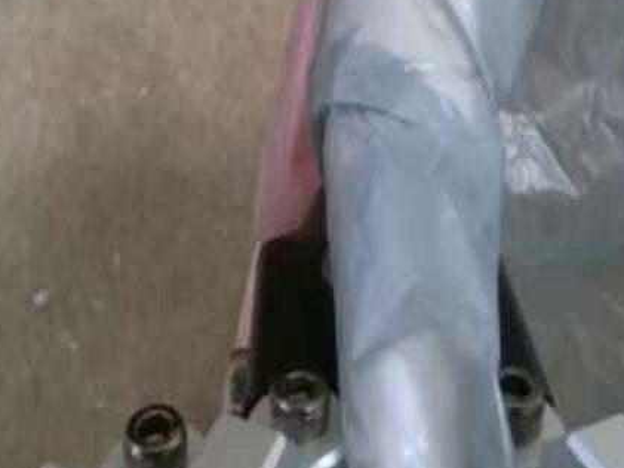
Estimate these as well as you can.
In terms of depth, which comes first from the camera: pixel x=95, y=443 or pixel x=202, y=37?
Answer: Pixel x=95, y=443.
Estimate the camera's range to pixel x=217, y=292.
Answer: 36.0 centimetres.
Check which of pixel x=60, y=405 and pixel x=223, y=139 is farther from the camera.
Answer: Pixel x=223, y=139.
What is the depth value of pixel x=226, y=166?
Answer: 38.0 centimetres.
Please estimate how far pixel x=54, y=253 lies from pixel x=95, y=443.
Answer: 7.1 centimetres.
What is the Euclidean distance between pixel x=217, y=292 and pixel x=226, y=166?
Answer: 5.2 centimetres.
